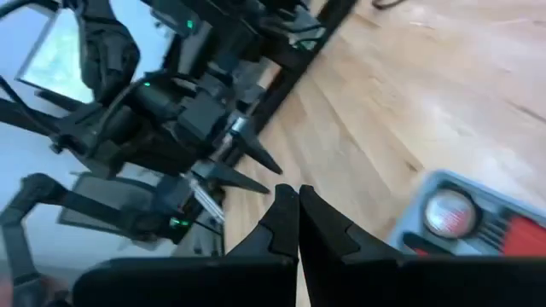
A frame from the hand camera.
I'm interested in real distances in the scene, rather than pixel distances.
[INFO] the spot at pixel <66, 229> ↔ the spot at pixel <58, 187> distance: 2045 mm
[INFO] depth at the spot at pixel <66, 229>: 2252 mm
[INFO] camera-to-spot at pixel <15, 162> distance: 2120 mm
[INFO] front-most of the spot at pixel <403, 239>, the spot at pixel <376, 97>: The spot at pixel <403, 239>
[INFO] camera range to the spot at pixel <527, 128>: 220 mm
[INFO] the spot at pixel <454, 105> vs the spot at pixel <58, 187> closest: The spot at pixel <454, 105>
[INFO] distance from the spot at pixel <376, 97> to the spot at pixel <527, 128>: 172 mm
